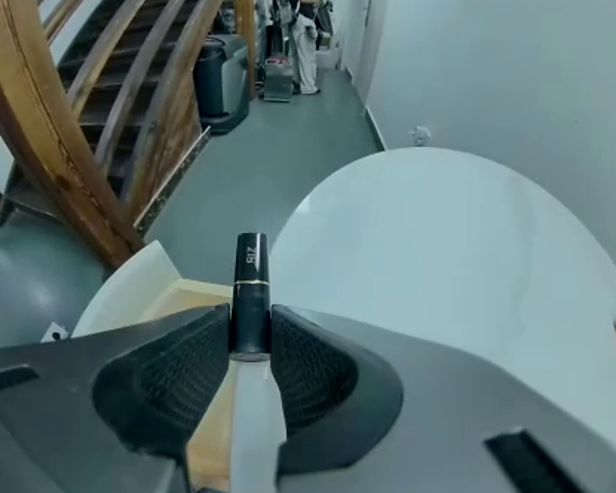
From where this photo was taken, how far away is pixel 349,175? No need to be exact. Use a full sentence.
Answer: From the lens, pixel 349,175 is about 23 centimetres away.
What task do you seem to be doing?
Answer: I seem to be picking up or putting away a small cosmetic-like tube.
I'm wondering how far pixel 349,175 is from pixel 245,297. No need to be exact. Use a full sentence.
Answer: Pixel 349,175 lies at a distance from pixel 245,297 of about 17 centimetres.
the depth at pixel 429,83? No need to be exact. Use a full sentence.
Answer: The camera is separated from pixel 429,83 by 91 centimetres.
Find the distance between the makeup tube near 250,269 and the camera. No need to be exact. Use a full sentence.
Answer: The distance from the camera to the makeup tube near 250,269 is 12 centimetres.
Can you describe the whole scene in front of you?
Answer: My gripper is holding a small black tube with a thin gold band, above a pale, open container beside a large white rounded surface. Beyond it is a grey-green floor with a wooden staircase on the left and a white wall on the right. Someone in light trousers is standing at the far end of the passage.
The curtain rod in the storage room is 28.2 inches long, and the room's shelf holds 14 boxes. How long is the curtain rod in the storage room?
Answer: 28.2 inches
